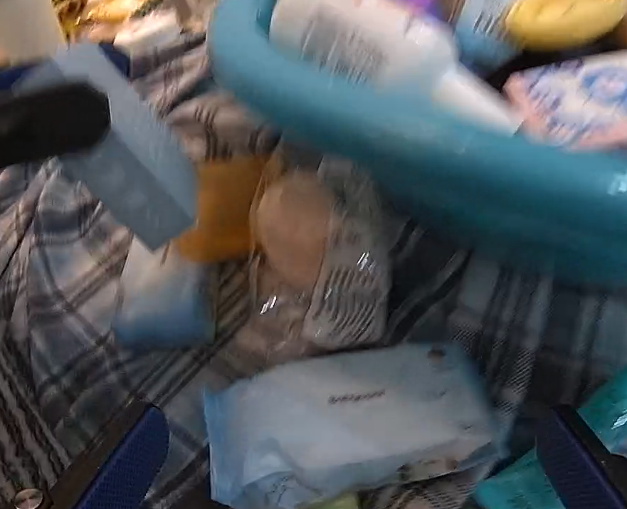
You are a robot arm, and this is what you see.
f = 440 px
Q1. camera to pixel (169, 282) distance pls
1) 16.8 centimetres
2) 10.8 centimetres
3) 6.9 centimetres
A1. 1) 16.8 centimetres

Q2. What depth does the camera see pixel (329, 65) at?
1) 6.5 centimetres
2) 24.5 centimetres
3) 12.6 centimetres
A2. 3) 12.6 centimetres

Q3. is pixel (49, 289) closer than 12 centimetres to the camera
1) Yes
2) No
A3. 2) No

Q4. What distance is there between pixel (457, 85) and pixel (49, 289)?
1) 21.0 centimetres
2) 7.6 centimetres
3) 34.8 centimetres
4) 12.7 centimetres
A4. 1) 21.0 centimetres

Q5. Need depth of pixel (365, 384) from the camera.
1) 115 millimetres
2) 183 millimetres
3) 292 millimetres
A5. 1) 115 millimetres

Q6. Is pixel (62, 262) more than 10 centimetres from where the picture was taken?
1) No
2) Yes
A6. 2) Yes

